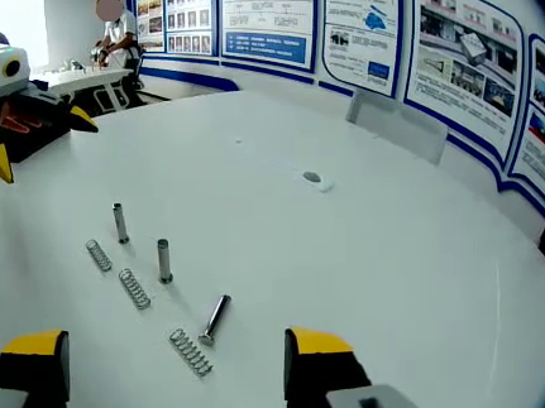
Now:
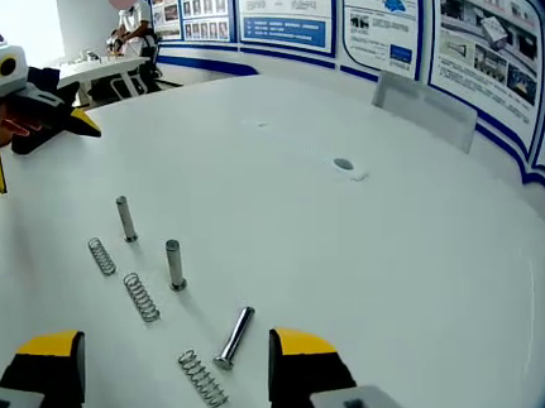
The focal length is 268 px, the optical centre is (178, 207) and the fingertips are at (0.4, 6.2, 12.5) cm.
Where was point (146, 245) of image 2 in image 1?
[137, 246]
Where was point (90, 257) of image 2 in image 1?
[88, 255]
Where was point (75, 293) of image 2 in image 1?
[75, 287]
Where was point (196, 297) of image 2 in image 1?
[181, 289]
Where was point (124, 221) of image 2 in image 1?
[118, 225]
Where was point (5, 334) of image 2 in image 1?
[11, 323]
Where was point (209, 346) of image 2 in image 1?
[194, 327]
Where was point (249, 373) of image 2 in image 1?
[228, 347]
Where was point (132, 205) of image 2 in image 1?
[124, 210]
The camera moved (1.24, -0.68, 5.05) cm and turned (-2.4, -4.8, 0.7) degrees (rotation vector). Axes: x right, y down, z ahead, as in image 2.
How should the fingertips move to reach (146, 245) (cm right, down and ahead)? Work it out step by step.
Match in image 1: (137, 246)
Lens distortion: too large to triangulate
Depth by eye ≈ 30.1 cm
Right of the camera = (x − centre x) × depth / focal length = (146 − 178) × 30.1 / 268 = -3.6 cm
Down from the camera = (y − centre y) × depth / focal length = (245 − 207) × 30.1 / 268 = 4.3 cm
Offset = (right, down, depth) − fingertips = (-3.6, 4.3, 30.1) − (0.4, 6.2, 12.5) = (-4.0, -1.9, 17.6) cm
If I closed now, would that point be between the fingertips? no
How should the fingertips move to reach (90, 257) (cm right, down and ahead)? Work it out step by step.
Match in image 1: (88, 255)
Lens distortion: small
With the camera's turn undone = (88, 255) rotated by (2.4, 4.8, -0.7) degrees = (113, 243)
Shift in x = 113 − 90 = 23 px
Pixels from centre = 113 − 178 = -65 px
Depth = (focal length × move right − pixels from centre × move ahead) / shift = (268 × 1.24 − (-65) × 5.05) / 23 = (332.32 − (-328.25)) / 23 = 660.57 / 23 = 28.7 cm
Right of the camera ≈ -9.9 cm
Down from the camera ≈ 5.6 cm
Offset = (right, down, depth) − fingertips = (-9.9, 5.6, 28.7) − (0.4, 6.2, 12.5) = (-10.3, -0.6, 16.2) cm
If I closed now, would that point be between the fingertips? no
